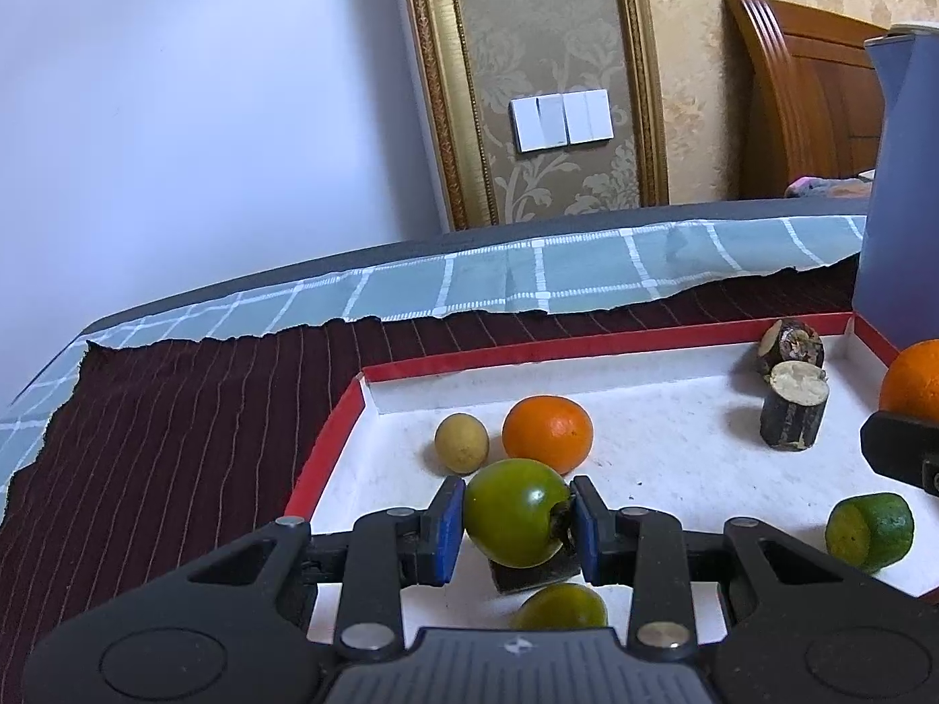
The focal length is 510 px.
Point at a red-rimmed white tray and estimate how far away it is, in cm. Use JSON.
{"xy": [673, 400], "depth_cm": 27.8}
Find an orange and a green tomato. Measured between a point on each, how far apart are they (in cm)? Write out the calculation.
Orange: pixel (549, 431), depth: about 23.0 cm
Green tomato: pixel (512, 497), depth: about 13.7 cm
Difference in the image plane: about 1.8 cm
Depth difference = 23.0 - 13.7 = 9.3 cm
Total distance = sqrt(difference in the image plane^2 + depth difference^2) = sqrt(1.8^2 + 9.3^2) = 9.5 cm
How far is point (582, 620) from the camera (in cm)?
15.1
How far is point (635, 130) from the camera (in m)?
0.819
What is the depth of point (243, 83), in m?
0.659
